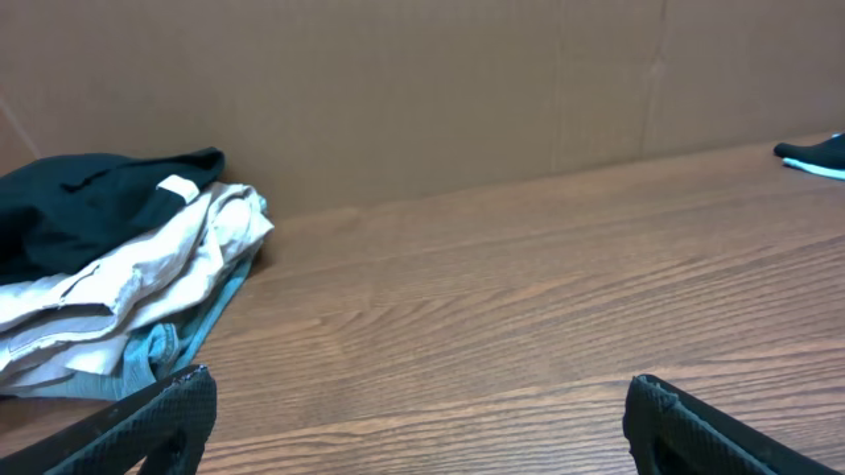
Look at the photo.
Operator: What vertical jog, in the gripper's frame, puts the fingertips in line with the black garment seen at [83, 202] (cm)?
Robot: down 5.4
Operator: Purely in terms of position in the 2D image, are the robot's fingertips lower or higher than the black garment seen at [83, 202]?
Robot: lower
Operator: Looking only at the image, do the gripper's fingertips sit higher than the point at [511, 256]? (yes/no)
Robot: no
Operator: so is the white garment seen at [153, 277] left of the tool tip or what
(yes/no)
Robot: yes
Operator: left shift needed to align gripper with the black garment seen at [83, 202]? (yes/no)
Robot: yes
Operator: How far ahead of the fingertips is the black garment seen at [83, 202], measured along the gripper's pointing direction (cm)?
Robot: 25.4
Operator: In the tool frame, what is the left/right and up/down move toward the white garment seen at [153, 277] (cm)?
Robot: left 22.3, then down 11.2
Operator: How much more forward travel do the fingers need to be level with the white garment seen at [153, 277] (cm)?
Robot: 23.1
